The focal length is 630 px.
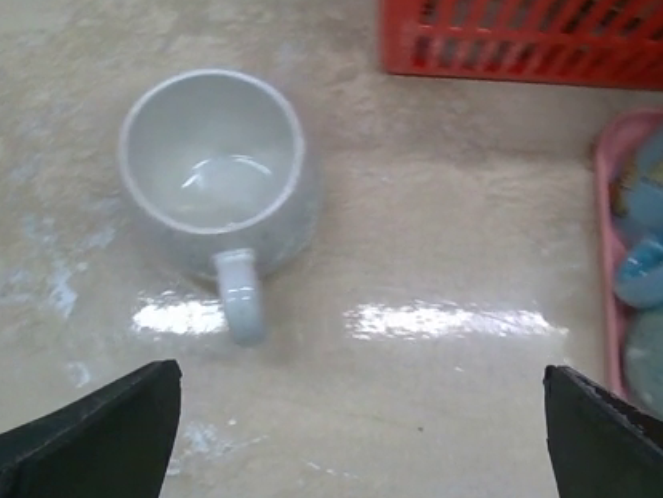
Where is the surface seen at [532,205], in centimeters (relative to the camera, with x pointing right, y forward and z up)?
(12.1, 36.6, 2.6)

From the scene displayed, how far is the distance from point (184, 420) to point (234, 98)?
0.167 m

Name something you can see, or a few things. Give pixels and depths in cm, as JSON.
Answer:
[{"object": "white mug", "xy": [213, 180], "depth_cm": 35.9}]

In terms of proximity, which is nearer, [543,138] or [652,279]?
[652,279]

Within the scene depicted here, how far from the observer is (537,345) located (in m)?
0.347

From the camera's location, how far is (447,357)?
0.344 meters

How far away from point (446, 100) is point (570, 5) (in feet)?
0.349

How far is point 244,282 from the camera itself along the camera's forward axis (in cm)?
27.2

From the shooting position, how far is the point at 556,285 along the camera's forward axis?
355 millimetres

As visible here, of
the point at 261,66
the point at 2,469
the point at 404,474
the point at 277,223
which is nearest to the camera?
the point at 2,469

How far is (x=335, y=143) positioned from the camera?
37.1 cm

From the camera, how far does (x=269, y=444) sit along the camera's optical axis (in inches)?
13.08

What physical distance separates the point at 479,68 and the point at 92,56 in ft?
0.736

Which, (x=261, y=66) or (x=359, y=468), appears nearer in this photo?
(x=359, y=468)

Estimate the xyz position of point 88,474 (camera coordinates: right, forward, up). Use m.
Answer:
(-0.039, 0.104, -0.037)

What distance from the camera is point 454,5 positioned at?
0.969 feet

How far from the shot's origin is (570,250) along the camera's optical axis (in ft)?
1.181

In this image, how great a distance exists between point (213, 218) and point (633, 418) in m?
0.283
